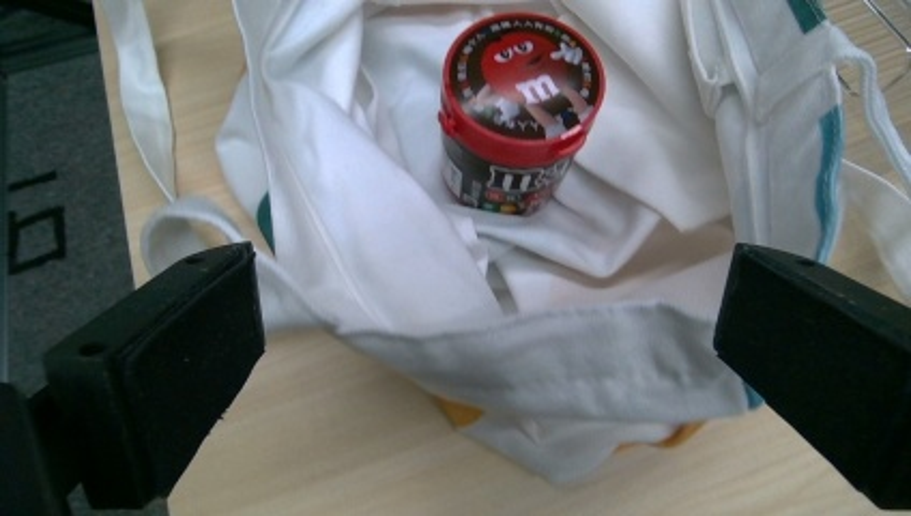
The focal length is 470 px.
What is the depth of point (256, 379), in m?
0.223
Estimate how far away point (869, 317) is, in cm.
6.5
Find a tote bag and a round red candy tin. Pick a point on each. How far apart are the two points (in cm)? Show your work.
Tote bag: pixel (377, 256), depth ≈ 17.9 cm
Round red candy tin: pixel (523, 72), depth ≈ 18.1 cm
Offset in the image plane ≈ 9.1 cm
Depth offset = 18.1 − 17.9 = 0.2 cm
Distance = √(offset in the image plane² + depth offset²) = √(9.1² + 0.2²) = 9.1 cm
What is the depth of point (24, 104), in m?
1.036
